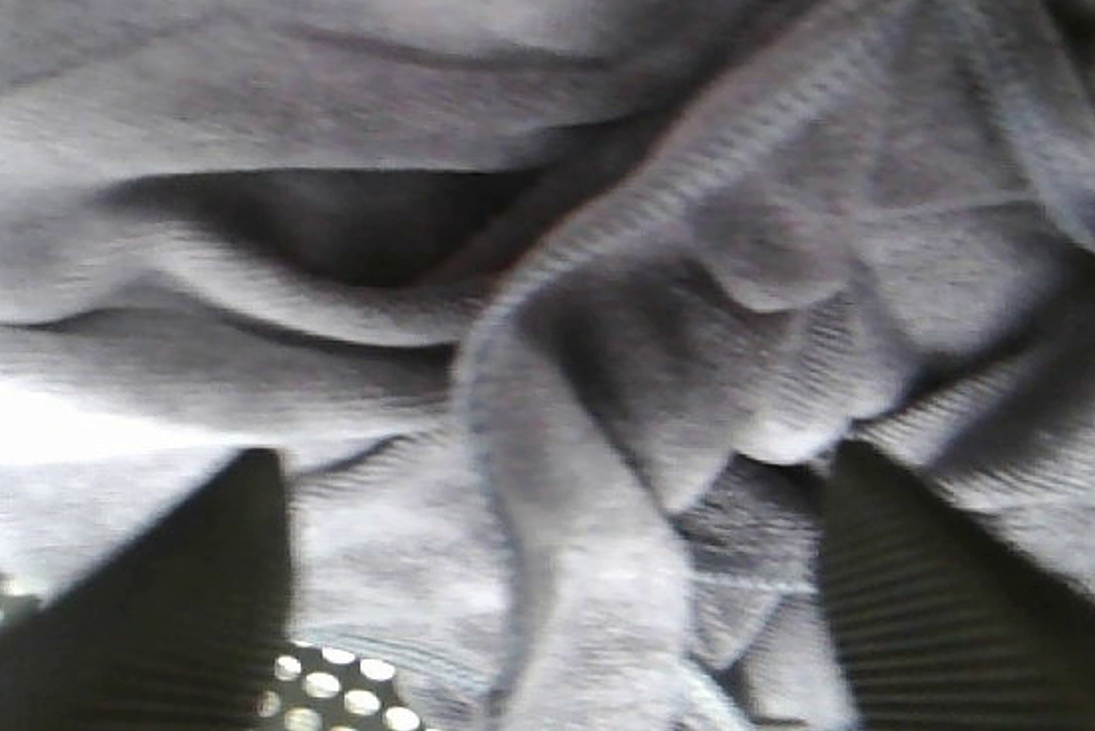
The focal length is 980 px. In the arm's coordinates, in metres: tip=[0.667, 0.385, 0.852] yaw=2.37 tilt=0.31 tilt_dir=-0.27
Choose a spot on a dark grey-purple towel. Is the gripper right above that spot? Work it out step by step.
Dark grey-purple towel: pixel (576, 222)
Spot straight below the gripper: (551, 515)
Offset right in the image: about 0.000 m
Offset up in the image: about 0.036 m
Image right, in the arm's axes = (cos(yaw), sin(yaw)) = (cos(2.37), sin(2.37)) = (-0.717, 0.697)
Image up, in the arm's axes = (-sin(yaw), cos(yaw)) = (-0.697, -0.717)
Move = offset right * image right + offset up * image up = 0.000 * (-0.717, 0.697) + 0.036 * (-0.697, -0.717) = (-0.025, -0.026) m
Goal = tip + move = (0.667, 0.385) + (-0.025, -0.026) = (0.642, 0.359) m
Distance to move = sqrt((-0.025)^2 + (-0.026)^2) = 0.036 m
Lined up (within 0.02 m)? 0.036 >= 0.02, so no
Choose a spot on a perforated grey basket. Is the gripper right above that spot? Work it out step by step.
Perforated grey basket: pixel (327, 708)
Spot straight below the gripper: (551, 515)
Offset right in the image: about -0.060 m
Offset up in the image: about -0.112 m
Image right, in the arm's axes = (cos(yaw), sin(yaw)) = (cos(2.37), sin(2.37)) = (-0.717, 0.697)
Image up, in the arm's axes = (-sin(yaw), cos(yaw)) = (-0.697, -0.717)
Move = offset right * image right + offset up * image up = -0.060 * (-0.717, 0.697) + (-0.112) * (-0.697, -0.717) = (0.121, 0.038) m
Goal = tip + move = (0.667, 0.385) + (0.121, 0.038) = (0.788, 0.423) m
Distance to move = sqrt(0.121^2 + 0.038^2) = 0.127 m
Lined up (within 0.02 m)? 0.127 >= 0.02, so no
